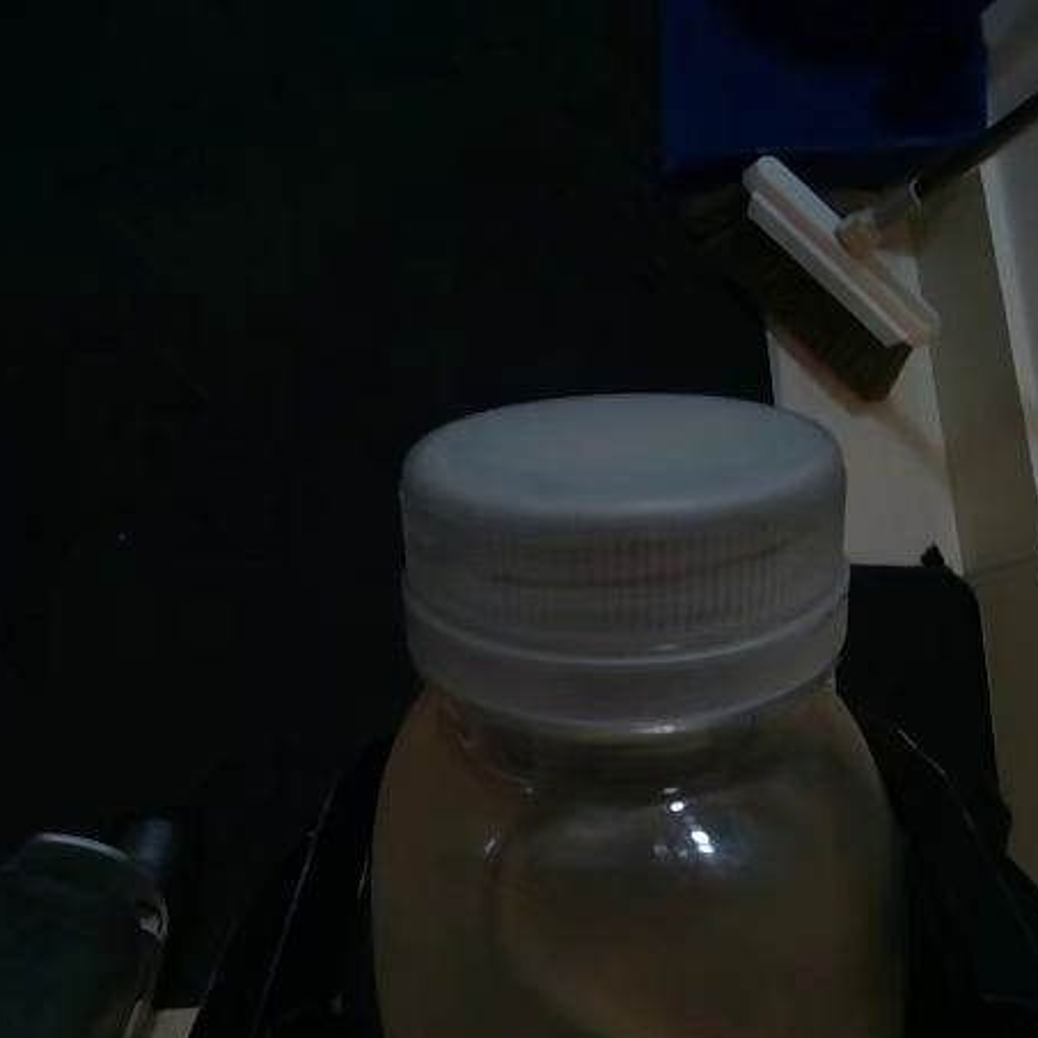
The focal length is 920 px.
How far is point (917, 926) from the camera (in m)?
0.070
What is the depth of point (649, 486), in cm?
6.2
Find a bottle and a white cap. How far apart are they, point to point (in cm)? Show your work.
Bottle: at (638, 894), depth ≈ 6.4 cm
White cap: at (626, 562), depth ≈ 6.1 cm
Offset in the image plane ≈ 2.3 cm
Depth offset = 6.4 - 6.1 = 0.3 cm
Distance = √(offset in the image plane² + depth offset²) = √(2.3² + 0.3²) = 2.3 cm
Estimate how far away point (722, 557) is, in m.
0.062
